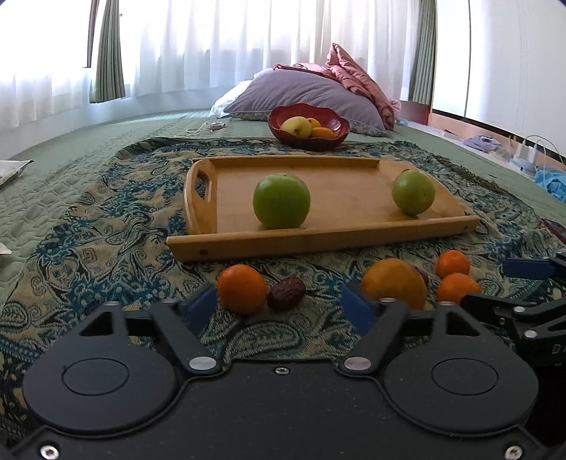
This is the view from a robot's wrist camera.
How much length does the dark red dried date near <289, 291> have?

Probably 1.2 inches.

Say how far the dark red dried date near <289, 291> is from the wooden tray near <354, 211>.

I'd say 6.7 inches.

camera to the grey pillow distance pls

Roughly 40.2 inches.

